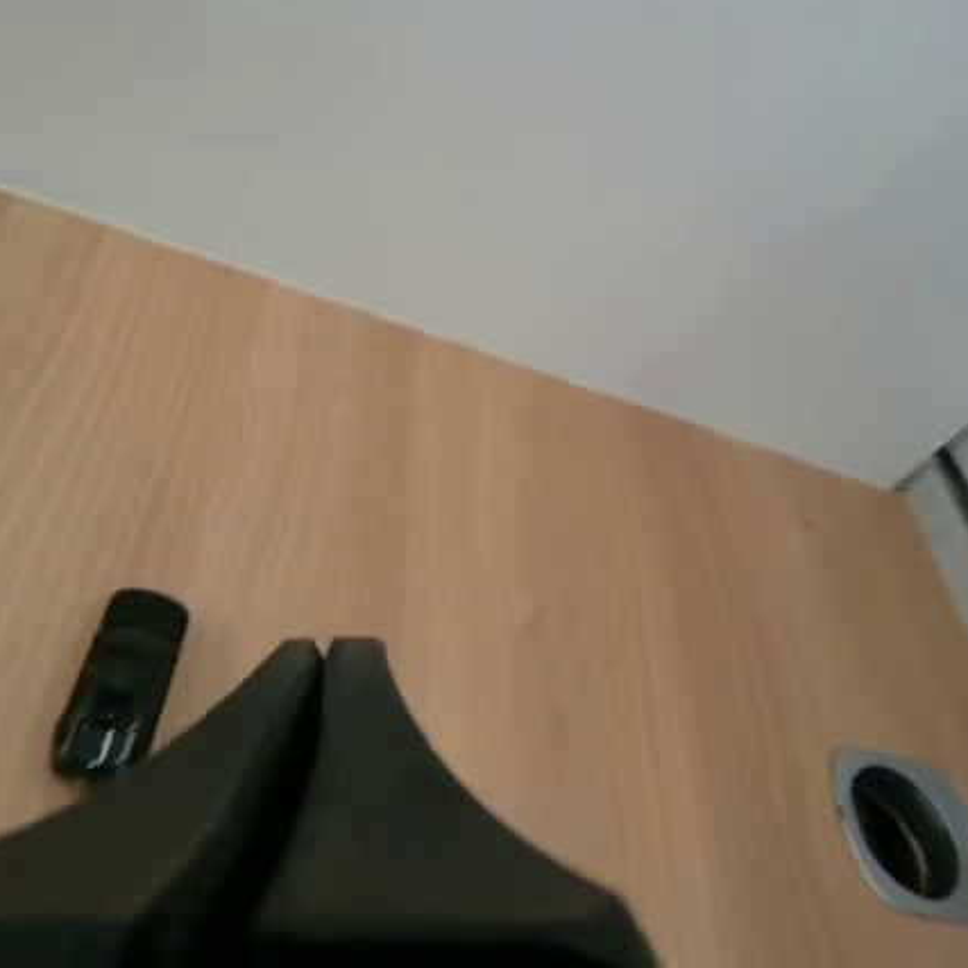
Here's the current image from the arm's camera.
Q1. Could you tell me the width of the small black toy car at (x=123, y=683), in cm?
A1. That'd be about 2.8 centimeters.

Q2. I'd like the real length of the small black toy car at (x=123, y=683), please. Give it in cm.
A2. close to 6.2 centimeters

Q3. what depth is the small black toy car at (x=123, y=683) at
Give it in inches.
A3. Estimated at 10.6 inches.

